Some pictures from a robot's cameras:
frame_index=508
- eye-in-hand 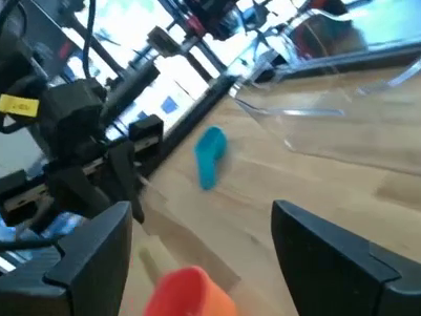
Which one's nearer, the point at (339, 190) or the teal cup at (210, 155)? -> point at (339, 190)
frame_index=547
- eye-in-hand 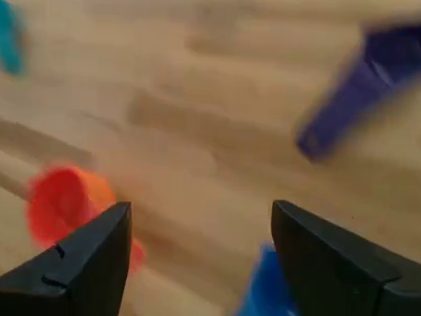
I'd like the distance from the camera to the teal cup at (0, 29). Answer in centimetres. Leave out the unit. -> 45.0
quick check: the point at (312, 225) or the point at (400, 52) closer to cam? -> point at (312, 225)
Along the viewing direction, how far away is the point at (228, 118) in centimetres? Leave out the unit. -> 33.0
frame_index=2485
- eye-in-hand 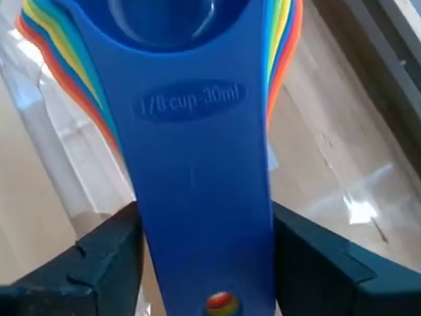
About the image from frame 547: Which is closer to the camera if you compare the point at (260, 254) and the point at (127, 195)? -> point at (260, 254)
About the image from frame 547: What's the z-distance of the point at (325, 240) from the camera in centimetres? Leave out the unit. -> 8.0
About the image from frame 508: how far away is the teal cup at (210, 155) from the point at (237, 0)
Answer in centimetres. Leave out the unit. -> 249.2
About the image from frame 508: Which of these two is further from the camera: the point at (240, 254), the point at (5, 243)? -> point at (5, 243)
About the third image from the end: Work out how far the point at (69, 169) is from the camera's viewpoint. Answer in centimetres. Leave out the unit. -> 30.1
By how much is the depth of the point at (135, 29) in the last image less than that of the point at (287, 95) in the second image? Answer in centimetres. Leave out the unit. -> 23.4
